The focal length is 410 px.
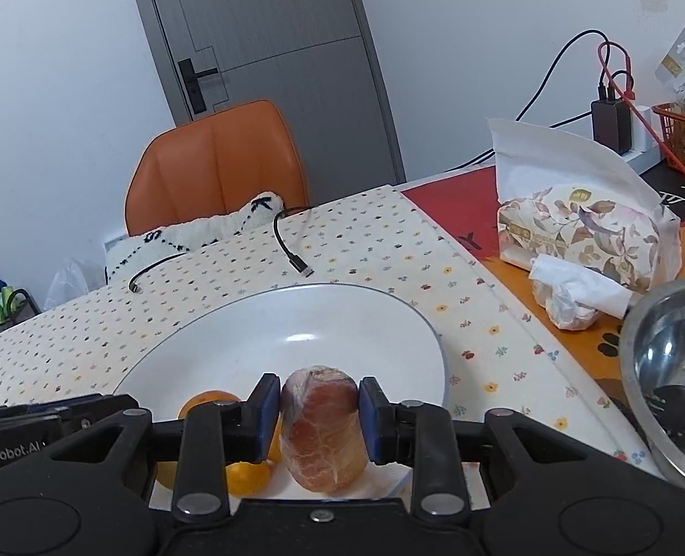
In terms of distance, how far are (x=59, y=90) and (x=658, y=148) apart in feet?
6.36

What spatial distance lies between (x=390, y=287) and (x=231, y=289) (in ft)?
0.55

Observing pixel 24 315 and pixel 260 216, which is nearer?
pixel 260 216

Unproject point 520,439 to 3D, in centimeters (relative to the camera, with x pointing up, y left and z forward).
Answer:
(-3.5, -4.0, 8.1)

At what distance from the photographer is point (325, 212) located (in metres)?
0.54

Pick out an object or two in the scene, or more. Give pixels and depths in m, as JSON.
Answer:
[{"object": "tissue pack", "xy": [583, 241], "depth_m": 0.254}]

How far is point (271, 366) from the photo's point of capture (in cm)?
27.7

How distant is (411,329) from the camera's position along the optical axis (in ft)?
0.77

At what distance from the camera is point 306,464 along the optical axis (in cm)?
12.4

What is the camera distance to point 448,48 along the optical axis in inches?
42.59

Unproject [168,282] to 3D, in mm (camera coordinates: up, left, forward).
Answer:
(-5, 212, 476)

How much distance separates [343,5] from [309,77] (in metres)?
0.36

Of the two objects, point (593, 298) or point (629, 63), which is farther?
point (629, 63)

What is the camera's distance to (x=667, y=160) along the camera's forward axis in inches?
17.32

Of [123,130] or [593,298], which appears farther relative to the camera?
[123,130]

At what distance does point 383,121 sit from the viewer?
1745 millimetres

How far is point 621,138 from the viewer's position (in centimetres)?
40.6

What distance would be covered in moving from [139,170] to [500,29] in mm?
955
